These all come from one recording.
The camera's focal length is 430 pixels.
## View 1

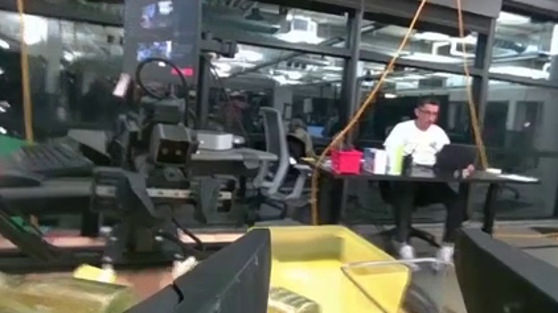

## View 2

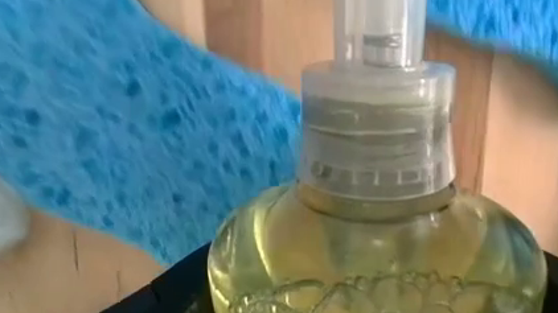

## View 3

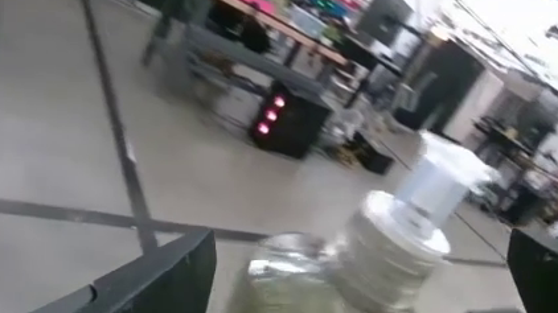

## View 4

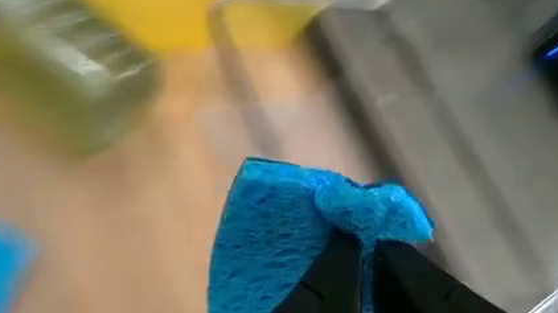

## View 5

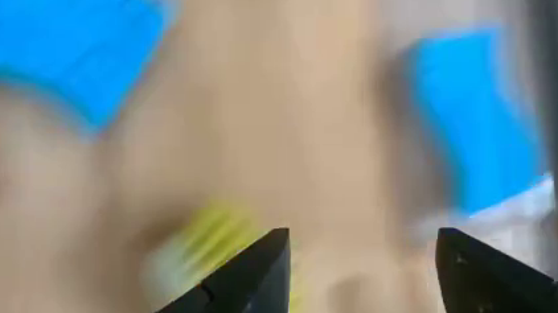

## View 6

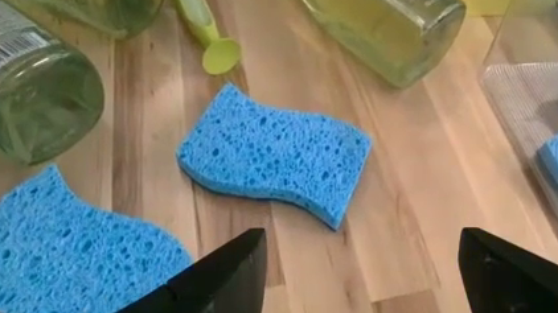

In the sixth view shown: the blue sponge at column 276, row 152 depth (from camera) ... 0.3 metres
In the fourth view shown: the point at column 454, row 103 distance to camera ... 1.9 metres
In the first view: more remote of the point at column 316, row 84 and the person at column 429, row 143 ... the point at column 316, row 84
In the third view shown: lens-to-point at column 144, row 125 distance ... 2.6 metres
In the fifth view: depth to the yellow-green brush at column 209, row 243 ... 0.2 metres
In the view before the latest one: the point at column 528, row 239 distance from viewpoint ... 0.3 metres
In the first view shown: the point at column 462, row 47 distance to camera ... 3.9 metres
